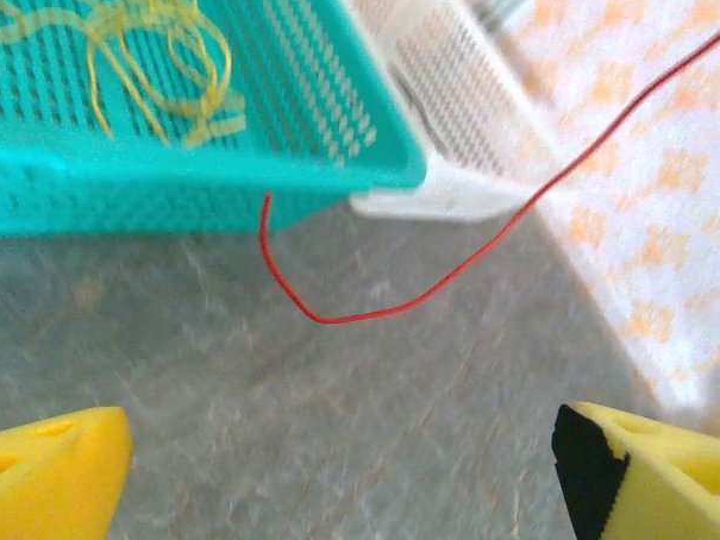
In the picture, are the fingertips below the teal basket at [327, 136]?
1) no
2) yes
2) yes
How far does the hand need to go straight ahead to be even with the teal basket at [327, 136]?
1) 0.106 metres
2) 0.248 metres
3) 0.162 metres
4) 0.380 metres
2) 0.248 metres
